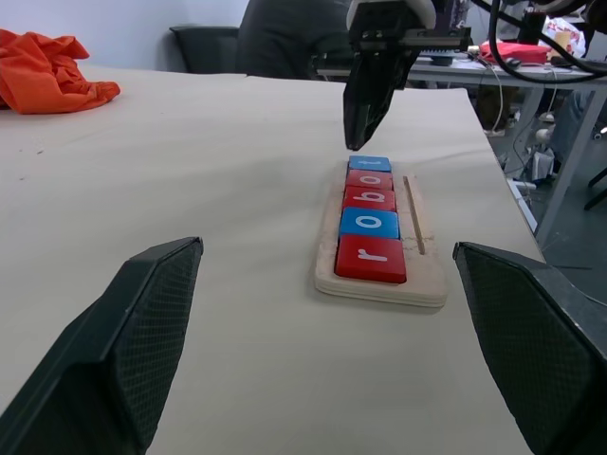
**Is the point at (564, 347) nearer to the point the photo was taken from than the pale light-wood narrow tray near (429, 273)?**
yes

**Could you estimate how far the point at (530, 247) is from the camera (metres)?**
0.217 metres.

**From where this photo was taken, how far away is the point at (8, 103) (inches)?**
16.8 inches or so.

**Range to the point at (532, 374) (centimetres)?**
Roughly 6.9 centimetres from the viewpoint.

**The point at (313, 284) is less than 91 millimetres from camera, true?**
no

